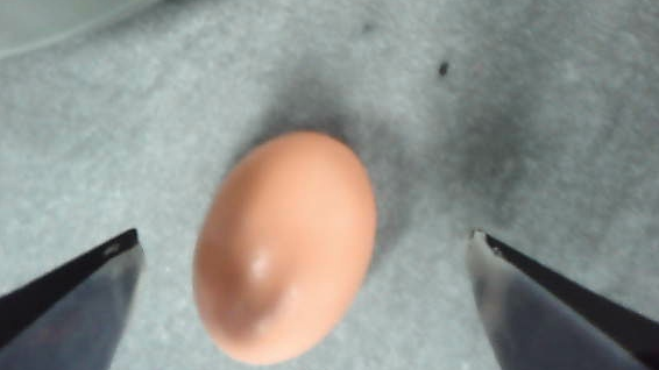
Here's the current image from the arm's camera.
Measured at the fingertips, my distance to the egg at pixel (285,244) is 14 millimeters.
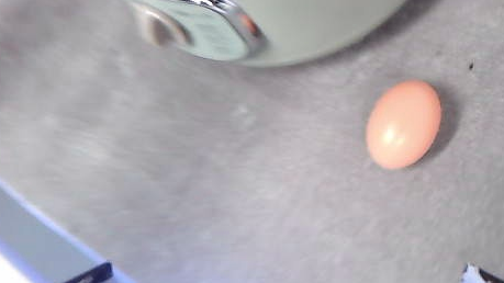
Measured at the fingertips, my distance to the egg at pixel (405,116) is 194 millimeters.
